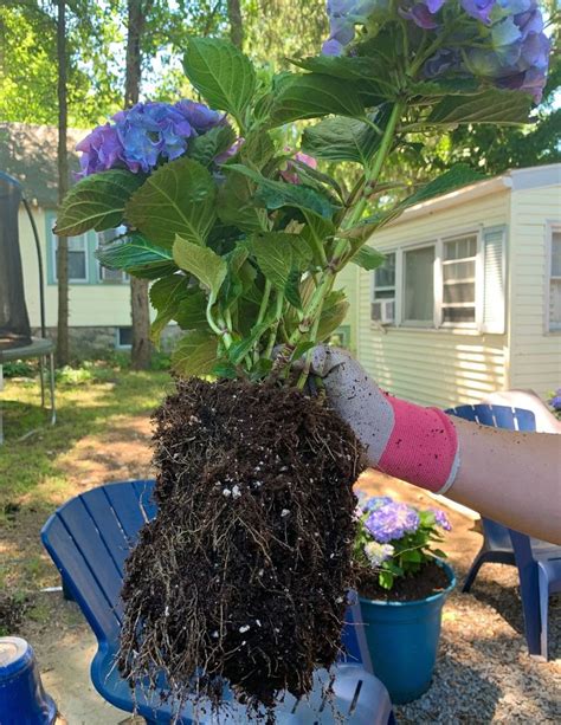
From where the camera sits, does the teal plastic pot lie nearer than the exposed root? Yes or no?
No.
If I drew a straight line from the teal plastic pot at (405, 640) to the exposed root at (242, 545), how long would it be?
Approx. 787 mm.
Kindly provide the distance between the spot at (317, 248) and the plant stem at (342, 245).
Approx. 24 mm.
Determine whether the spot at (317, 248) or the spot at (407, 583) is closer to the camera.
The spot at (317, 248).
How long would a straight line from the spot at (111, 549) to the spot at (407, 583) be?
Approx. 504 mm.
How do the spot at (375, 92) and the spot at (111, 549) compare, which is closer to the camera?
The spot at (375, 92).
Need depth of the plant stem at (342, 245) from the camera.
Approx. 785 mm.
